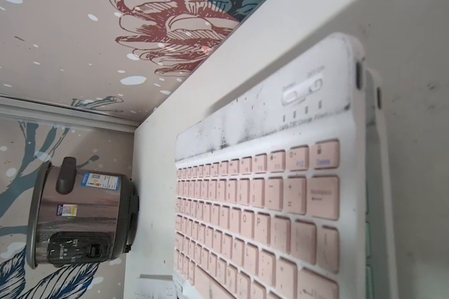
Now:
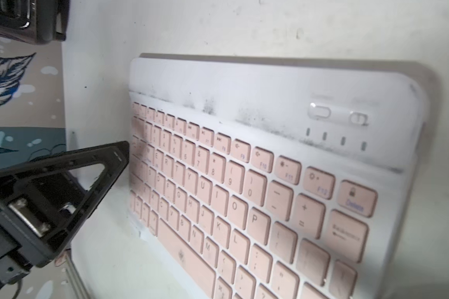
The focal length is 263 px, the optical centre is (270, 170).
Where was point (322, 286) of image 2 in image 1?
moved
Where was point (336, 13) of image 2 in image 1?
out of view
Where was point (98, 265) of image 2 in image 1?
out of view
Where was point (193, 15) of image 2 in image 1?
out of view
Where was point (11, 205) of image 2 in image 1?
out of view
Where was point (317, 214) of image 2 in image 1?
moved
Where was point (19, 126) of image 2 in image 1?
out of view
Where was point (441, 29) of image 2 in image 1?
out of view
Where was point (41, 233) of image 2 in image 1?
out of view
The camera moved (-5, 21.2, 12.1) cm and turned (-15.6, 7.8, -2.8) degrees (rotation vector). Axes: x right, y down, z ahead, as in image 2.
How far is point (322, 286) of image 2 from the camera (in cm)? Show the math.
Match in image 1: it moved, so can't triangulate
Depth ≈ 10.8 cm
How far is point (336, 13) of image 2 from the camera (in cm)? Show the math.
Match in image 1: out of view, so can't triangulate
Depth ≈ 9.6 cm
